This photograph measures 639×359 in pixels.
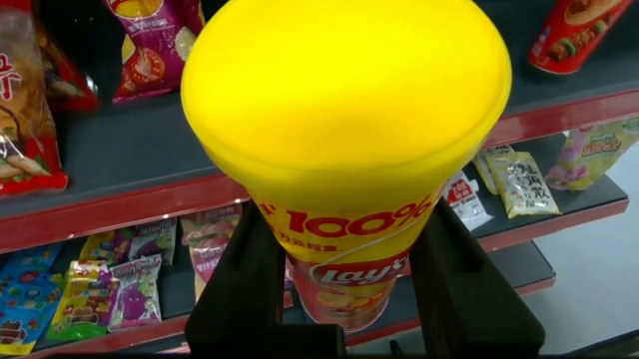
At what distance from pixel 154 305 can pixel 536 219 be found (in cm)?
89.8

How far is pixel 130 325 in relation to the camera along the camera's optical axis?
2.121 feet

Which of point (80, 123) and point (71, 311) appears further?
point (71, 311)

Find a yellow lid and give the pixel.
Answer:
(344, 130)

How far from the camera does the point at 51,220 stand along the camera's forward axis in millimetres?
340

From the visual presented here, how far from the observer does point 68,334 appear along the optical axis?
0.635m

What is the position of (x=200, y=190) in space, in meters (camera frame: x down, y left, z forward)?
(0.004, 0.128, 0.353)

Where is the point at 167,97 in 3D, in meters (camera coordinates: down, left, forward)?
(-0.127, 0.212, 0.453)

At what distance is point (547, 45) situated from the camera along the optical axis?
0.404 meters

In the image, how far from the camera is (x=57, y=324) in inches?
25.22

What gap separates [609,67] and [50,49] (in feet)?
2.504

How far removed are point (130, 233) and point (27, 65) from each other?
19.52 inches

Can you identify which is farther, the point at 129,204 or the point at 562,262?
the point at 562,262

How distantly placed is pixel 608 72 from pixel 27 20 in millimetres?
749

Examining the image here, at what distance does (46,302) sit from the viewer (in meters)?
0.671

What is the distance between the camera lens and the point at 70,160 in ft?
1.242

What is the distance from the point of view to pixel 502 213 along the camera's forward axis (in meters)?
0.790

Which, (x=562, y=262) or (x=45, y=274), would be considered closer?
(x=45, y=274)
